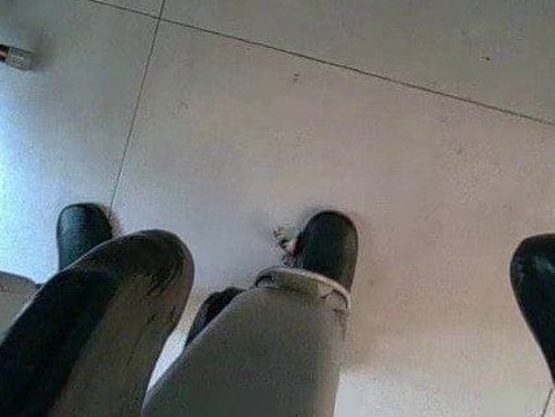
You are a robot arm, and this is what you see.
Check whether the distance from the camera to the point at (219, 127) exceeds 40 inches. No.
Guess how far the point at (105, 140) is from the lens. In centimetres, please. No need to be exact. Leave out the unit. 67
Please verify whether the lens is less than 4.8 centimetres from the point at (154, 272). No.
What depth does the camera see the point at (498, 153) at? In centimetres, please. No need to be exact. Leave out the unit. 60
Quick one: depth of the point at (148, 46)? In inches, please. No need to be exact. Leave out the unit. 26
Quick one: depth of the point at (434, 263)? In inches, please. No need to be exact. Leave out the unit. 24
